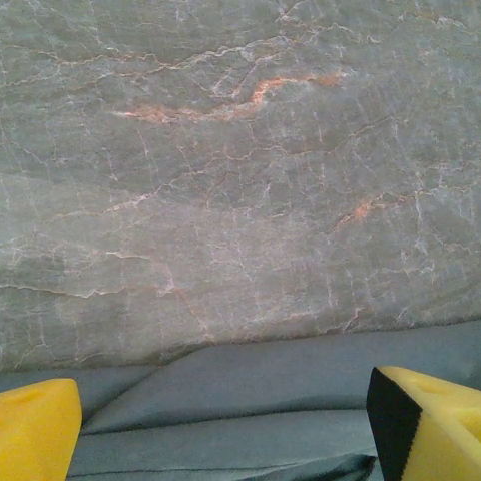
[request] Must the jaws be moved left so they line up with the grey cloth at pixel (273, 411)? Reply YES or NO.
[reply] NO.
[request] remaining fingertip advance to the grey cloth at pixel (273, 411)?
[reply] 10.3 cm.
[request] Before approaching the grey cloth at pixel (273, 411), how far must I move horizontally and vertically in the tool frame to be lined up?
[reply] Right 3.1 cm and down 12.7 cm.
